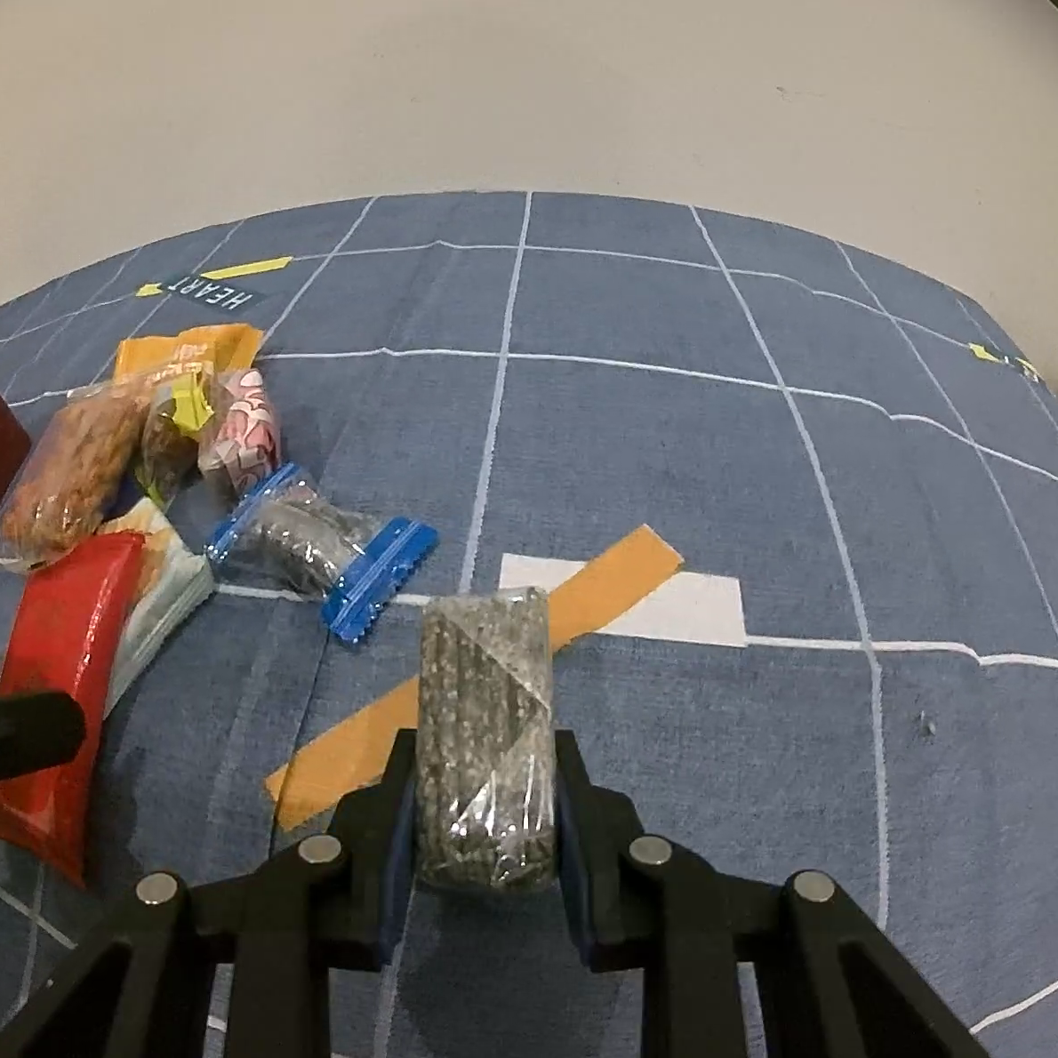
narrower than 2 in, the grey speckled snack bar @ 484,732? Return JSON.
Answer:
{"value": true}
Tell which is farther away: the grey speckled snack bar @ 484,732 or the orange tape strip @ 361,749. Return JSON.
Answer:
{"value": "orange tape strip"}
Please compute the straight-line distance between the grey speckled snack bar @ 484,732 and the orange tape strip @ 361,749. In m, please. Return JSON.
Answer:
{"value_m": 0.048}
